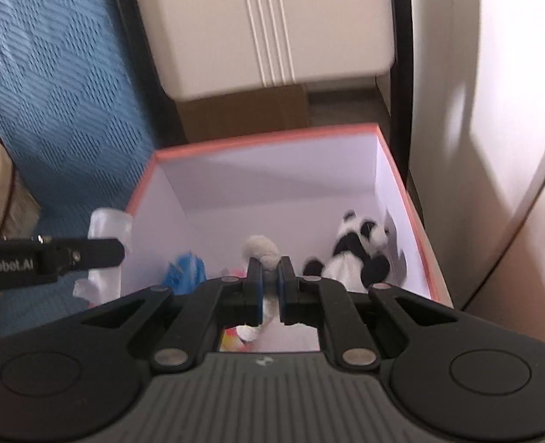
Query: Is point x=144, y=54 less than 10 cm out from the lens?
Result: no
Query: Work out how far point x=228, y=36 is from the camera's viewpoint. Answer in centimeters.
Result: approximately 32.2 cm
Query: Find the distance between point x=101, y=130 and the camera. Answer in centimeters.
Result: approximately 41.6 cm
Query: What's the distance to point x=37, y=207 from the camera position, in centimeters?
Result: approximately 54.1 cm
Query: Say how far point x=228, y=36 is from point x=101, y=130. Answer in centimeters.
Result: approximately 23.7 cm
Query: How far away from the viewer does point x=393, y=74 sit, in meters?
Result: approximately 0.350 m
